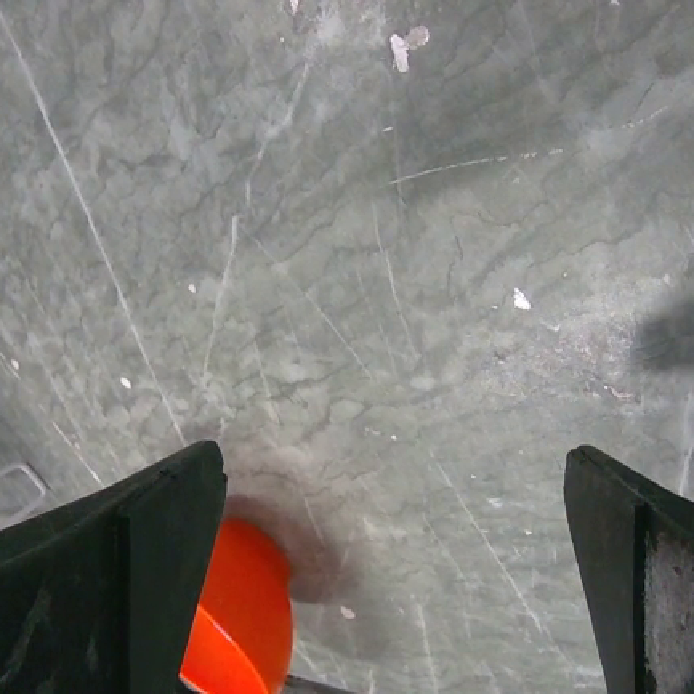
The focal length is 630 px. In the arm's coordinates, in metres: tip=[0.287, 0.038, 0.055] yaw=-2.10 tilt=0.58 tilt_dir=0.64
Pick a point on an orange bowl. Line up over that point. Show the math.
Orange bowl: pixel (247, 646)
Where the gripper would land: (492, 351)
Offset right in the picture ≈ -0.073 m
Offset up in the picture ≈ -0.145 m
Picture right, in the arm's axes = (cos(yaw), sin(yaw)) = (cos(-2.10), sin(-2.10)) = (-0.505, -0.863)
Picture up, in the arm's axes = (-sin(yaw), cos(yaw)) = (0.863, -0.505)
Move = offset right · picture right + offset up · picture up = -0.073 · (-0.505, -0.863) + (-0.145) · (0.863, -0.505) = (-0.088, 0.136) m
New position = tip + move = (0.287, 0.038) + (-0.088, 0.136) = (0.199, 0.174) m
Length of the move = √((-0.088)² + 0.136²) = 0.162 m
Lined up before moving (within 0.02 m)? 0.162 ≥ 0.02, so no
